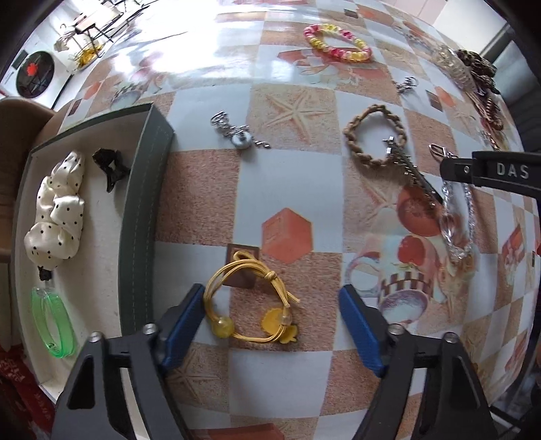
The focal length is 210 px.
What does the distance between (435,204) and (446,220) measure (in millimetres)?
17

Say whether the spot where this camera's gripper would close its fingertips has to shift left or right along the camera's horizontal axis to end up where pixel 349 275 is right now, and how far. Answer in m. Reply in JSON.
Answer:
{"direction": "right", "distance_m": 0.047}

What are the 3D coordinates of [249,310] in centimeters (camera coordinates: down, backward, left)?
(4.7, -11.7, 1.4)

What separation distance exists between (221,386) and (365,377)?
3.96 inches

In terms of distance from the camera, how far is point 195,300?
0.098m

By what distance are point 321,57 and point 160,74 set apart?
156 mm

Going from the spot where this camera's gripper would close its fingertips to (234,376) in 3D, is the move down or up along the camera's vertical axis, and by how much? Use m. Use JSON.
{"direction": "down", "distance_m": 0.061}

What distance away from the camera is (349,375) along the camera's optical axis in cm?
11.1

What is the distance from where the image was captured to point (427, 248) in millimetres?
122

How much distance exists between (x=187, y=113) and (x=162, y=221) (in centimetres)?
8.5

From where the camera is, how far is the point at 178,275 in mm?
120

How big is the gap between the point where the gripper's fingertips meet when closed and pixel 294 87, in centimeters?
14.9

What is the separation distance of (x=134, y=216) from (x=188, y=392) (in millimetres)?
127

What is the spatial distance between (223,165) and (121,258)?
83 mm

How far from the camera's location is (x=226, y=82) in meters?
0.136

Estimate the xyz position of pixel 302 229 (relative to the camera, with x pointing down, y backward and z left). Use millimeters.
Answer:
(-1, -123, -17)

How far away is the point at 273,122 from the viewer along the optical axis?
0.131m

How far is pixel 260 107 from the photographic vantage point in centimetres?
13.2

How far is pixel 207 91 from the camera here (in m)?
0.135

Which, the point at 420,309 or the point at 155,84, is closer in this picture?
the point at 420,309

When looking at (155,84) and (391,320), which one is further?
(155,84)

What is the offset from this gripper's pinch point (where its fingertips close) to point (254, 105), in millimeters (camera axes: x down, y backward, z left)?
(-127, -2, 14)

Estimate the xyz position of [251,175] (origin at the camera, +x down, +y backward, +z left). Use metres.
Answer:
(-0.035, -0.126, 0.014)

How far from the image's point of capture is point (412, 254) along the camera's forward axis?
0.397 ft
